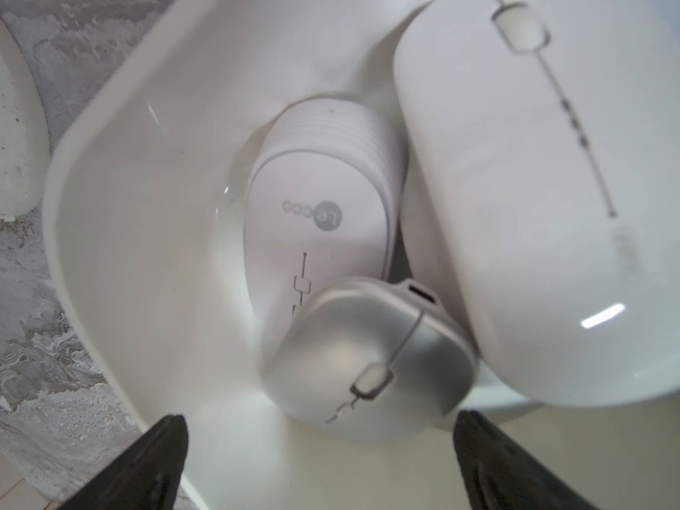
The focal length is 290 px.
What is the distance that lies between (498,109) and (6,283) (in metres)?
0.32

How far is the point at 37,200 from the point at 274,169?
0.565 ft

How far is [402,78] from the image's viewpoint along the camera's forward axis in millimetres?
81

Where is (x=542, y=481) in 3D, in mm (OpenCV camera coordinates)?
(44, 47, 65)

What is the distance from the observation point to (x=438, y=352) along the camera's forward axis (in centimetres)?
8.2

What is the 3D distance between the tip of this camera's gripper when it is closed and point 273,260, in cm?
5.4

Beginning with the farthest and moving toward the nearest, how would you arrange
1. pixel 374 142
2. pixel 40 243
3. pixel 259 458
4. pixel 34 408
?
pixel 34 408 > pixel 40 243 > pixel 259 458 > pixel 374 142

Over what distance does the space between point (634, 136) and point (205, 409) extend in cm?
16.0

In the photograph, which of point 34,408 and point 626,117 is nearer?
point 626,117

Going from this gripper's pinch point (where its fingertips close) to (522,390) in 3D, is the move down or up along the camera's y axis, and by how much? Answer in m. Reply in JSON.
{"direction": "up", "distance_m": 0.022}

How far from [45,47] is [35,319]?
0.18 metres

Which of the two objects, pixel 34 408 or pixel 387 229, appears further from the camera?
pixel 34 408

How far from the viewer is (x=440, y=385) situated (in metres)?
0.09

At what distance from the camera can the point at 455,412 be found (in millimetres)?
128

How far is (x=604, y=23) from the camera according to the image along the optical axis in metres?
0.07

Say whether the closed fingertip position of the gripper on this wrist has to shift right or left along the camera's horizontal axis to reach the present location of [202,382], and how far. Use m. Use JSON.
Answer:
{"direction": "left", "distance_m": 0.055}

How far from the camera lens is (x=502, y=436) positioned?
0.08m

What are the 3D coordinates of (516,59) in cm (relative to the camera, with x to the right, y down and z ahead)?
(4.2, -4.4, 7.2)

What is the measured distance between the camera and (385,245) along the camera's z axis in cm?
9.4

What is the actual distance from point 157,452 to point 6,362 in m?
0.29

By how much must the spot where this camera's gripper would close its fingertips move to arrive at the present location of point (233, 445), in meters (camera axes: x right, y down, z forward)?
(-0.042, 0.029, 0.031)

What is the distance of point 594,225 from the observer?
0.06 meters

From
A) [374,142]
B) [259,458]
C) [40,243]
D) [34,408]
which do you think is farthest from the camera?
[34,408]

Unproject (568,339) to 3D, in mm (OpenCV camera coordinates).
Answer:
(49, 17, 65)

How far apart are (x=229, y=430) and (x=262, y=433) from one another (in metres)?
0.02

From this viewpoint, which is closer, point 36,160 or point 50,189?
point 50,189

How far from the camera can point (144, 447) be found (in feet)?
0.24
